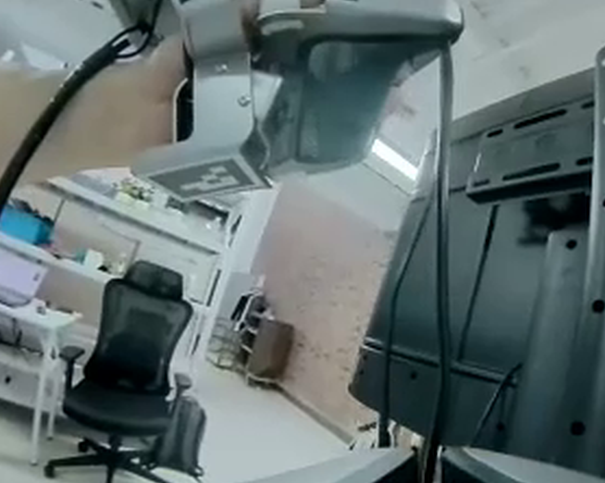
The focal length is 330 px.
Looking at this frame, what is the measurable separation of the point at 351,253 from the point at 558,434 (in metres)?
4.313

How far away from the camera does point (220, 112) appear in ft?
0.517

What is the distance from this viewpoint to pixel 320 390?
3.860 metres

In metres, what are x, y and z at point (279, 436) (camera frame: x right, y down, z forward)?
(-0.328, 1.882, 3.016)

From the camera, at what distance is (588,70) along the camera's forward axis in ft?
1.392

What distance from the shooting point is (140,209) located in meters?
2.274

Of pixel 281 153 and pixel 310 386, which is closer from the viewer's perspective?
pixel 281 153

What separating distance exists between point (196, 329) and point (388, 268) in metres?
1.928

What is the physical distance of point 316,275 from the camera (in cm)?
508.5

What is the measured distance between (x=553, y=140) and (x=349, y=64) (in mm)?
307

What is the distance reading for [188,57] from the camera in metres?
0.168

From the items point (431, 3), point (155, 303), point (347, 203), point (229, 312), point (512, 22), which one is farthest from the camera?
point (229, 312)

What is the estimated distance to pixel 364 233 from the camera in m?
4.352

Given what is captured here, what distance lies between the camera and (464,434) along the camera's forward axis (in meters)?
0.321

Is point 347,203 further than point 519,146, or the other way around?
point 347,203

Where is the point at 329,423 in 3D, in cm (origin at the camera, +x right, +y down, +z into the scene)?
(20.4, 204.4, 344.1)

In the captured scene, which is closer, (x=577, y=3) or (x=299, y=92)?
(x=299, y=92)

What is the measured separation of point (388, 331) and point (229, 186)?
0.439m

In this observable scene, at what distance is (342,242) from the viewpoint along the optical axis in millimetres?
4762

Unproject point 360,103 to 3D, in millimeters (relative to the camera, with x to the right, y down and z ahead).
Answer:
(29, -79, 184)

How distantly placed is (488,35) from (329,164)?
195.7 centimetres

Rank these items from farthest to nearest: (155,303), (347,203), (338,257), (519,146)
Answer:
(338,257), (347,203), (155,303), (519,146)

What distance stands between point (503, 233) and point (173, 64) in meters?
0.449
